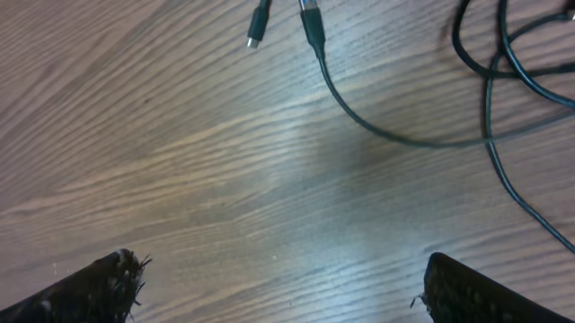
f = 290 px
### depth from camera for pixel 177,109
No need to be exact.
From where the picture was taken, pixel 177,109 is about 28 centimeters away.

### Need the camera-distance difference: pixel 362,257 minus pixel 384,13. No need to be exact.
How much farther pixel 362,257 is than pixel 384,13 from the camera: 5 centimeters.

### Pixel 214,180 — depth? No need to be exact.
The distance between the lens and pixel 214,180 is 29 centimeters.

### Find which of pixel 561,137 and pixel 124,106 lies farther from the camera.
When pixel 561,137 and pixel 124,106 are compared by camera distance, the farther is pixel 124,106.

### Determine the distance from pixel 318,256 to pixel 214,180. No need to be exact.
distance from pixel 318,256 to pixel 214,180 is roughly 12 centimeters

